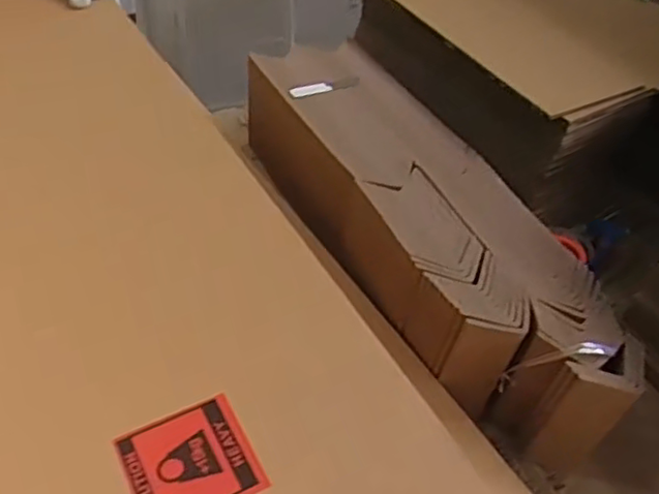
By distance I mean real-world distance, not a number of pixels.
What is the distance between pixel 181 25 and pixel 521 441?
1.39 meters

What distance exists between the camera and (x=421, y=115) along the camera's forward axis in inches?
37.45

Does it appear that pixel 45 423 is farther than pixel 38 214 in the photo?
No

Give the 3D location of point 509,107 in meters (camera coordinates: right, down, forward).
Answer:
(0.230, -0.178, 0.876)

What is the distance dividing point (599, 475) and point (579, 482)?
0.078 feet

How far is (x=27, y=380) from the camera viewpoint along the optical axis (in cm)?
49.3

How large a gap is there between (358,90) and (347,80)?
1.01 inches

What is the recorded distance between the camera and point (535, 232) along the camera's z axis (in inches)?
31.22

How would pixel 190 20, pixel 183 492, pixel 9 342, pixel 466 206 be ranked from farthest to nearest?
1. pixel 190 20
2. pixel 466 206
3. pixel 9 342
4. pixel 183 492

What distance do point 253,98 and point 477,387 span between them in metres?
0.57

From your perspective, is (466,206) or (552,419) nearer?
(552,419)

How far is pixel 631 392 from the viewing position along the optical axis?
2.117 ft

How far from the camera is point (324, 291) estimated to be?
0.57 m

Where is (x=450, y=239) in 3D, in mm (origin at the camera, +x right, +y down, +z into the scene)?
(135, -9, 765)

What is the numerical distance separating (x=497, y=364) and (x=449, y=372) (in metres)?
0.06

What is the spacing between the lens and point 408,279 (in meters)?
0.75

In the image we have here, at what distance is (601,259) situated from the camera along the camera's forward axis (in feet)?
3.33

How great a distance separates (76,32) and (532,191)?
0.62 m

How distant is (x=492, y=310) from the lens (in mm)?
708

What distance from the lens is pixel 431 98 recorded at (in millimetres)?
1036

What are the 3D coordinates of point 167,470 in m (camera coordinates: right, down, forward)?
(-0.107, 0.148, 0.451)

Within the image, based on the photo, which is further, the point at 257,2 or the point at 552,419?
the point at 257,2

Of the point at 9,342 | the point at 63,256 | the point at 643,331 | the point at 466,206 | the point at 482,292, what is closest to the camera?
the point at 9,342
